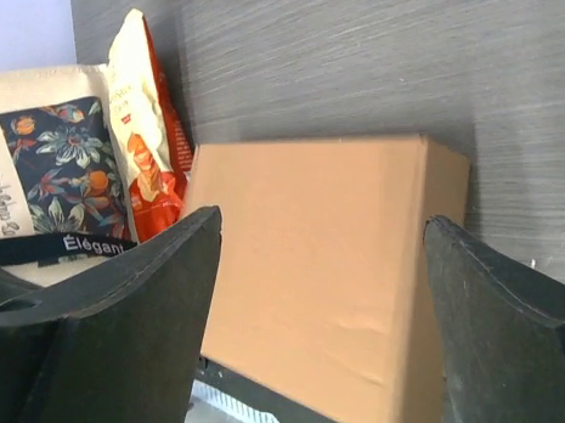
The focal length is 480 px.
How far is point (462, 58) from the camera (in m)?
0.334
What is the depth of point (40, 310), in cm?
6.8
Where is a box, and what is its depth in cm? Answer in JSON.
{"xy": [321, 315], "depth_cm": 31.8}
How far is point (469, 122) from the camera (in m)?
0.335
